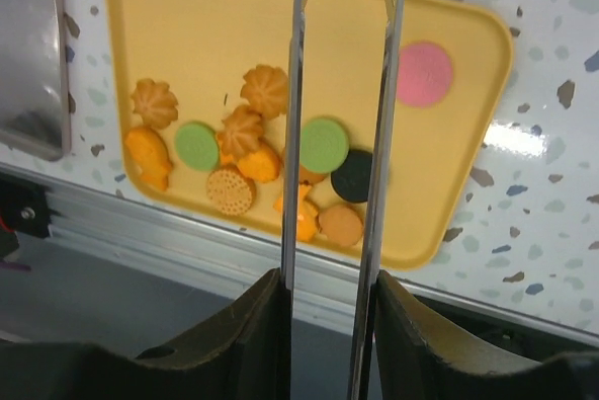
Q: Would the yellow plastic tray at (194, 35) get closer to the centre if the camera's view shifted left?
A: yes
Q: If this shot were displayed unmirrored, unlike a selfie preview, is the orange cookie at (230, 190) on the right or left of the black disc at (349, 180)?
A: left
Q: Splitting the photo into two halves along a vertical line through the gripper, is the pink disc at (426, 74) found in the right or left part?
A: right
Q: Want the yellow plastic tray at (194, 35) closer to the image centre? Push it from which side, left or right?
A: left
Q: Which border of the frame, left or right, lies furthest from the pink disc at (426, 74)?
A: left
